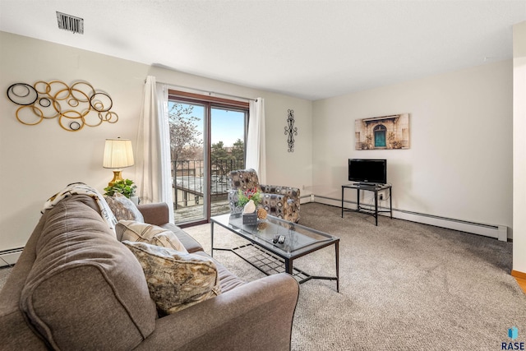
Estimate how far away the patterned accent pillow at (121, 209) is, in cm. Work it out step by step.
Opposite edges: (104, 195), (144, 221)
Physical size ≈ 39.4 cm
Size in pixels = √((144 − 104)² + (221 − 195)²) = 48 px
Focal length ≈ 240 px
Depth = focal length × physical size ÷ size in pixels = 240 × 39.4 ÷ 48 = 197.0 cm
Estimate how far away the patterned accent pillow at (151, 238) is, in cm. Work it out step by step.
Opposite edges: (115, 230), (181, 242)
Physical size ≈ 33.0 cm
Size in pixels = √((181 − 115)² + (242 − 230)²) = 67 px
Depth = focal length × physical size ÷ size in pixels = 240 × 33.0 ÷ 67 = 118.2 cm
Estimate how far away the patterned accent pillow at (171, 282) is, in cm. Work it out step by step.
Opposite edges: (122, 242), (218, 294)
Physical size ≈ 41.3 cm
Size in pixels = √((218 − 122)² + (294 − 242)²) = 109 px
Depth = focal length × physical size ÷ size in pixels = 240 × 41.3 ÷ 109 = 90.9 cm
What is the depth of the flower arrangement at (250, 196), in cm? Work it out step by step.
Opposite edges: (238, 197), (261, 197)
Physical size ≈ 26.0 cm
Size in pixels = 261 − 238 = 23 px
Depth = focal length × physical size ÷ size in pixels = 240 × 26.0 ÷ 23 = 271.3 cm
